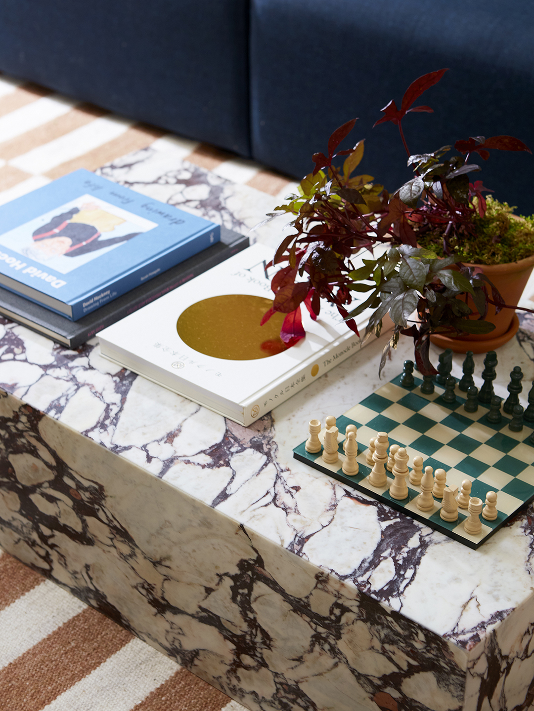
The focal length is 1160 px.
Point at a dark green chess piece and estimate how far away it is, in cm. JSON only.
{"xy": [488, 377], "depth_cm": 127.9}
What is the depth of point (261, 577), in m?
1.191
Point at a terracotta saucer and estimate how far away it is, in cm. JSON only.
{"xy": [476, 344], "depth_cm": 135.4}
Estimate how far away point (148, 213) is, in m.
1.552
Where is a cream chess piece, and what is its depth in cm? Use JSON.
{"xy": [379, 461], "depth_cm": 118.7}
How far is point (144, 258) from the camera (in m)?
1.464
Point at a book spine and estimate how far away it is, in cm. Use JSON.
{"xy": [156, 294], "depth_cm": 145.4}
